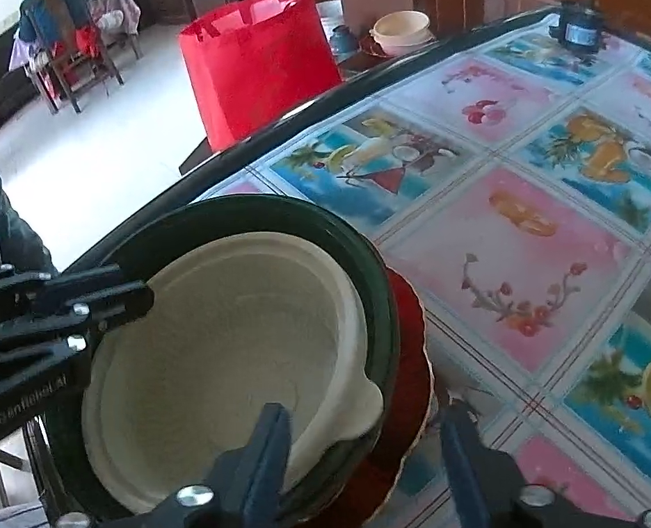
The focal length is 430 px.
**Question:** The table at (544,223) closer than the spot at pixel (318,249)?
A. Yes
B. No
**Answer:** B

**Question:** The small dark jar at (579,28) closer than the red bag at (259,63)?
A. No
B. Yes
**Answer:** B

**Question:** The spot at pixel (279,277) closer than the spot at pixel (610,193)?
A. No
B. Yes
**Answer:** B

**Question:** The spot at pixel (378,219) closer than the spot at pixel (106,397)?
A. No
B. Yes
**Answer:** A

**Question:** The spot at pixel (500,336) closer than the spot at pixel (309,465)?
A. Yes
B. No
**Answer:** B

